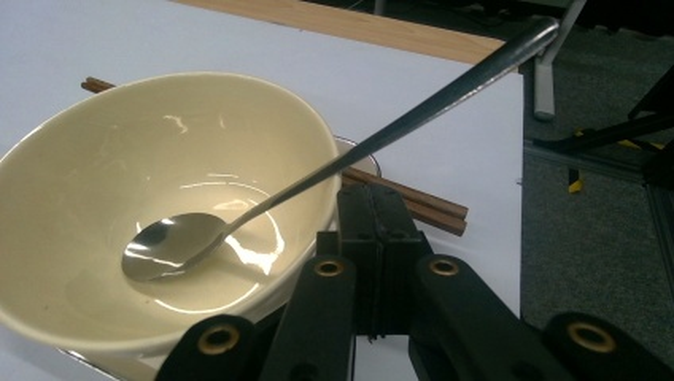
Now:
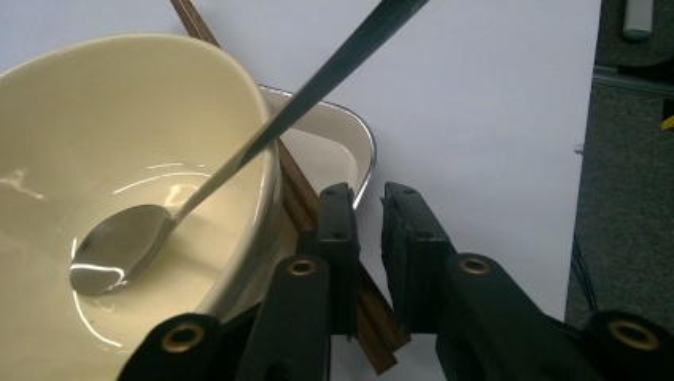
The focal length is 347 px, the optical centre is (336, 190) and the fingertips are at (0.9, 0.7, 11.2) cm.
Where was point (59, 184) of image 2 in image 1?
[122, 184]
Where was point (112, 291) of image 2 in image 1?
[158, 279]
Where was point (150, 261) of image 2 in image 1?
[201, 256]
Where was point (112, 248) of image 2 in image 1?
[164, 243]
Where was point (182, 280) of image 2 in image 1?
[222, 280]
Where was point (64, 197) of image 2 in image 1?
[124, 195]
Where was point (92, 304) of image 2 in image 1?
[140, 287]
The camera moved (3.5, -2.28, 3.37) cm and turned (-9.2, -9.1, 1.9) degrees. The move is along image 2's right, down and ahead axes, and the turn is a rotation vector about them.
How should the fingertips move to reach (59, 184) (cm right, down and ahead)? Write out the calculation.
In image 1: (122, 184)
Lens distortion: small
Without the rotation = (122, 184) rotated by (9.2, 9.1, -1.9) degrees = (189, 136)
Disparity in x = 189 - 59 = 130 px
Pixels from centre = 189 - 336 = -147 px
Depth = (focal length * move right - pixels from centre * move ahead) / disparity = (347 * 3.5 - (-147) * 3.37) / 130 = (1214.5 - (-495.39)) / 130 = 1709.89 / 130 = 13.2 cm
Right of the camera = (x - centre x) * depth / focal length = (59 - 336) * 13.2 / 347 = -10.5 cm
Down from the camera = (y - centre y) * depth / focal length = (184 - 190) * 13.2 / 347 = -0.2 cm
Offset = (right, down, depth) - fingertips = (-10.5, -0.2, 13.2) - (0.9, 0.7, 11.2) = (-11.4, -0.9, 2.0) cm
Between the fingers? no
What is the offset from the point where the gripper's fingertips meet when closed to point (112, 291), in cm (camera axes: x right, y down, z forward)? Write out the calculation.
In image 1: (158, 279)
Lens distortion: small
Without the rotation = (158, 279) rotated by (9.2, 9.1, -1.9) degrees = (229, 222)
Disparity in x = 229 - 112 = 117 px
Pixels from centre = 229 - 336 = -107 px
Depth = (focal length * move right - pixels from centre * move ahead) / disparity = (347 * 3.5 - (-107) * 3.37) / 117 = (1214.5 - (-360.59)) / 117 = 1575.09 / 117 = 13.5 cm
Right of the camera: about -8.9 cm
Down from the camera: about 4.0 cm
Offset = (right, down, depth) - fingertips = (-8.9, 4.0, 13.5) - (0.9, 0.7, 11.2) = (-9.8, 3.3, 2.3) cm
Between the fingers? no
